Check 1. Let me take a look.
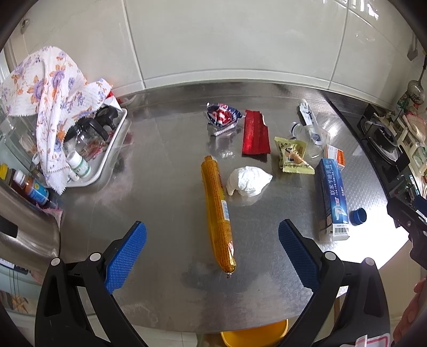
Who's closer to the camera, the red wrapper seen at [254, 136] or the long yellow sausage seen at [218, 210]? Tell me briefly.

The long yellow sausage is in front.

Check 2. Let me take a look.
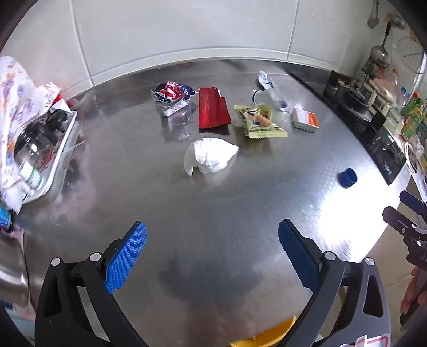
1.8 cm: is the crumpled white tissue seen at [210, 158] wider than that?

yep

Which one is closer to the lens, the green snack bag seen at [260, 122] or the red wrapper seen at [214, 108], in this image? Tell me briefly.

That's the green snack bag.

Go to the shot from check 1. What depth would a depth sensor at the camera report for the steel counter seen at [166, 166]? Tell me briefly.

Its depth is about 30.4 cm.

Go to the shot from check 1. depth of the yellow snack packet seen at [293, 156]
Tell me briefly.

The camera is 24.8 cm from the yellow snack packet seen at [293, 156].

